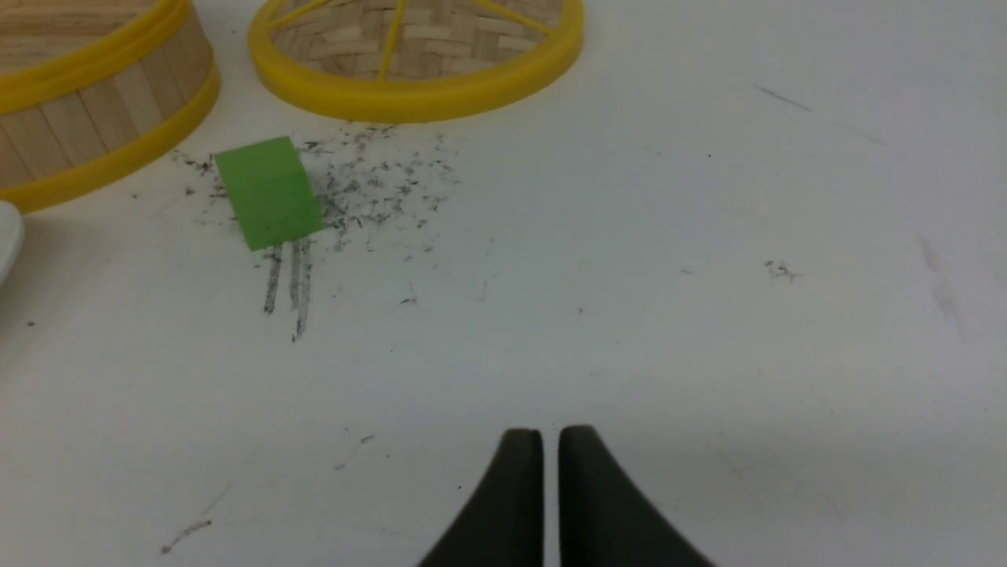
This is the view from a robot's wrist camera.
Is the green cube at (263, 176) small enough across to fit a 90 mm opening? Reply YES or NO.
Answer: YES
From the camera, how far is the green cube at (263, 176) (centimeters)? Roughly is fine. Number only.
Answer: 32
